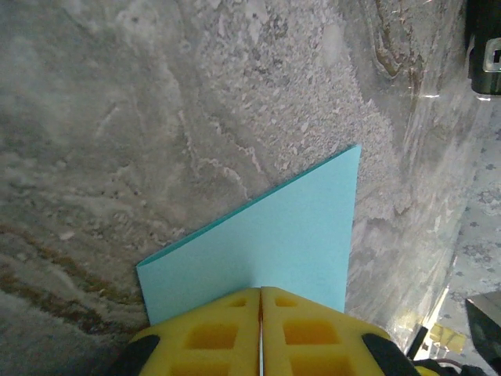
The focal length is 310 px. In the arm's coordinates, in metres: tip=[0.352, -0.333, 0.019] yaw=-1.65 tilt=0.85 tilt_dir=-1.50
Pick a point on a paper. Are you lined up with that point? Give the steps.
Paper: pixel (282, 227)
Where the gripper would land if lowered vertically: (250, 298)
Gap right in the image: about 0.013 m
Gap up in the image: about 0.020 m
Image right, in the arm's axes = (cos(yaw), sin(yaw)) = (cos(-1.65), sin(-1.65)) = (-0.079, -0.997)
Image up, in the arm's axes = (-sin(yaw), cos(yaw)) = (0.997, -0.079)
Move = gap right * image right + gap up * image up = 0.013 * (-0.079, -0.997) + 0.020 * (0.997, -0.079) = (0.019, -0.015) m
New position = tip + move = (0.352, -0.333) + (0.019, -0.015) = (0.371, -0.348) m
Length of the move = sqrt(0.019^2 + (-0.015)^2) = 0.024 m
Lined up (within 0.02 m)? 0.024 >= 0.02, so no
